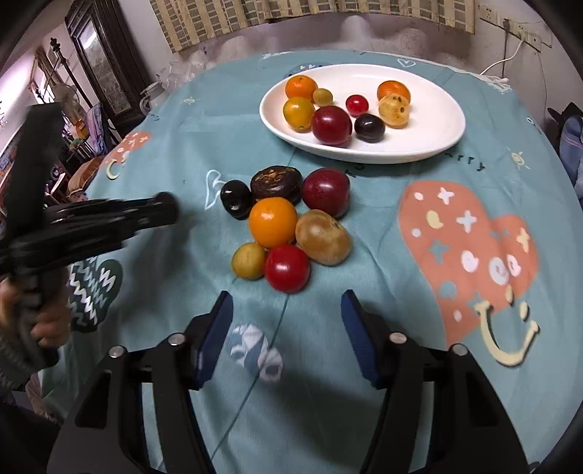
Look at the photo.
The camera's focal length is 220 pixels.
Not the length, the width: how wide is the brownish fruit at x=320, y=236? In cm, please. 4.0 cm.
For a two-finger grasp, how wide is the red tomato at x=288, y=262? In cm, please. 3.0 cm.
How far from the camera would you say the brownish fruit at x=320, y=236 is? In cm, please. 14.0 cm.
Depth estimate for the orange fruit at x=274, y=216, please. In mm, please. 156 mm.
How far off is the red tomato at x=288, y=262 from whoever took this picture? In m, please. 0.143 m.
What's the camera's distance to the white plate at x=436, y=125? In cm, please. 19.7 cm.
